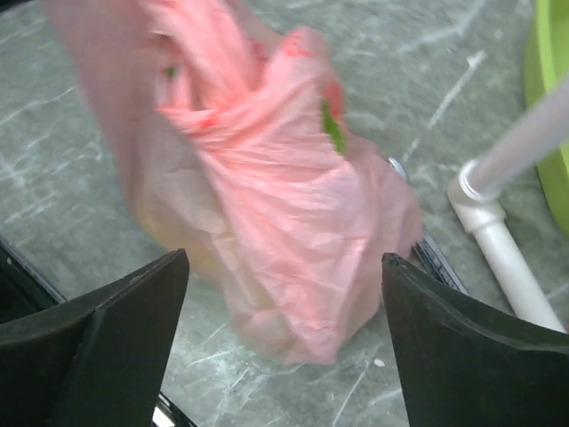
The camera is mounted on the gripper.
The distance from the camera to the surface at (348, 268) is 21.1 centimeters.
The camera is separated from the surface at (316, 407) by 31.2 centimeters.
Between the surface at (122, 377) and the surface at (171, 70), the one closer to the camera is the surface at (122, 377).
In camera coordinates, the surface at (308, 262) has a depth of 20.8 centimeters.
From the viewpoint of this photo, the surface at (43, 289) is 36.5 centimeters away.
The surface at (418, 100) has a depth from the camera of 36.4 centimeters.
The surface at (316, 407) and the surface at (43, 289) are 27.2 centimeters apart.
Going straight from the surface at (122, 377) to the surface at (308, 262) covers 12.4 centimeters.
